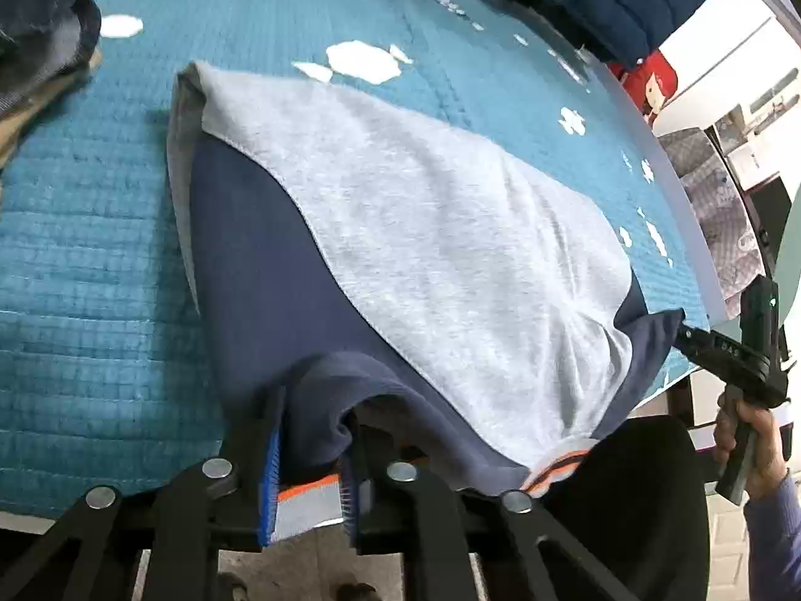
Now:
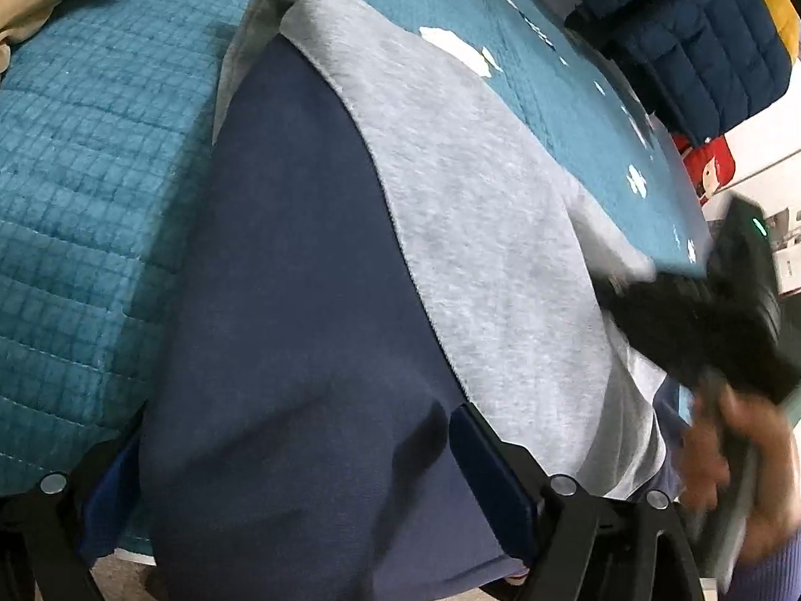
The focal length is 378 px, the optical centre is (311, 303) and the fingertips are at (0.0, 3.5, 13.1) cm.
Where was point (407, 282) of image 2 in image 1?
[337, 290]
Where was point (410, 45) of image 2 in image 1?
[305, 101]
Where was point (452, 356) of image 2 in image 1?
[382, 331]
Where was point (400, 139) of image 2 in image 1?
[315, 186]
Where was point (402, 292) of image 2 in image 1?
[334, 298]
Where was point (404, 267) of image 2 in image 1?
[333, 281]
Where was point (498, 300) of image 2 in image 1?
[415, 281]
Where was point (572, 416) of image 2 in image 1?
[513, 352]
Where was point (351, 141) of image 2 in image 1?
[283, 202]
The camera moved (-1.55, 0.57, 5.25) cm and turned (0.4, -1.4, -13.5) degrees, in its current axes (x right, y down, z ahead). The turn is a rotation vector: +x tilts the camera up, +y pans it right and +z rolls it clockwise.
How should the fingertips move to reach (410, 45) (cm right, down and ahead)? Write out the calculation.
Same point in image 1: (305, 101)
Lens distortion: too large to triangulate
Depth by eye: about 13.1 cm
Right of the camera: about 4.2 cm
Down from the camera: about -11.1 cm
From the fingertips = (right, down, depth) - fingertips = (4.2, -11.1, 13.1) - (0.0, 3.5, 13.1) = (4.2, -14.6, 0.0) cm
Between the fingers? no
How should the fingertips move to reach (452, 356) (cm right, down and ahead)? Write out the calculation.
Same point in image 1: (382, 331)
Lens distortion: too large to triangulate
Depth by eye: about 12.3 cm
Right of the camera: about 4.8 cm
Down from the camera: about 1.8 cm
From the fingertips = (right, down, depth) - fingertips = (4.8, 1.8, 12.3) - (0.0, 3.5, 13.1) = (4.8, -1.7, -0.8) cm
Between the fingers? no
